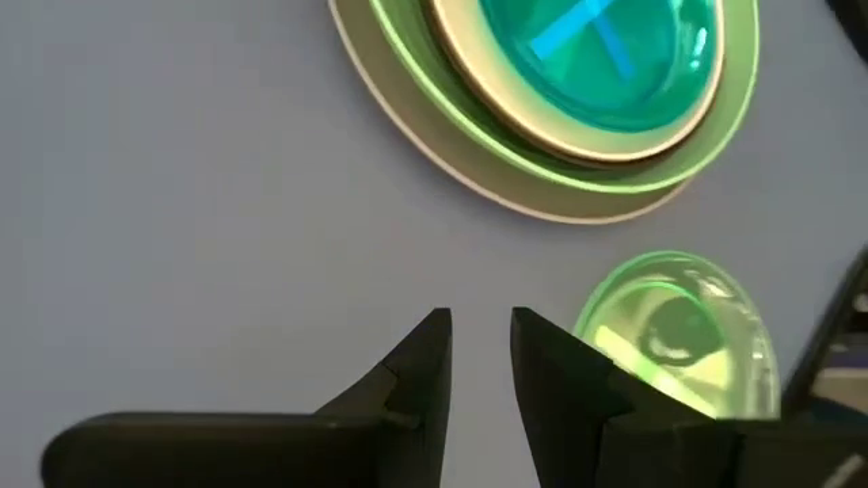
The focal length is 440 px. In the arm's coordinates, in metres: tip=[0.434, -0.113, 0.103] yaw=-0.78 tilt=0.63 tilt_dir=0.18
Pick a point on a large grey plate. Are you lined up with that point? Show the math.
Large grey plate: at (406, 129)
Spot straight below the gripper: (376, 322)
Offset right in the picture ≈ 0.008 m
Offset up in the picture ≈ 0.086 m
Picture right, in the arm's axes = (cos(yaw), sin(yaw)) = (cos(-0.78), sin(-0.78)) = (0.711, -0.703)
Picture up, in the arm's axes = (-sin(yaw), cos(yaw)) = (0.703, 0.711)
Move = offset right · picture right + offset up · picture up = 0.008 · (0.711, -0.703) + 0.086 · (0.703, 0.711) = (0.066, 0.056) m
Goal = tip + move = (0.434, -0.113) + (0.066, 0.056) = (0.500, -0.057) m
Length of the move = √(0.066² + 0.056²) = 0.087 m
Lined up (within 0.02 m)? 0.087 ≥ 0.02, so no
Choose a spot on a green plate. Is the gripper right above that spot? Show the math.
Green plate: at (738, 98)
Spot straight below the gripper: (376, 322)
Offset right in the picture ≈ 0.197 m
Offset up in the picture ≈ 0.125 m
Picture right, in the arm's axes = (cos(yaw), sin(yaw)) = (cos(-0.78), sin(-0.78)) = (0.711, -0.703)
Picture up, in the arm's axes = (-sin(yaw), cos(yaw)) = (0.703, 0.711)
Move = offset right · picture right + offset up · picture up = 0.197 · (0.711, -0.703) + 0.125 · (0.703, 0.711) = (0.228, -0.050) m
Goal = tip + move = (0.434, -0.113) + (0.228, -0.050) = (0.662, -0.163) m
Length of the move = √(0.228² + (-0.050)²) = 0.233 m
Lined up (within 0.02 m)? 0.233 ≥ 0.02, so no
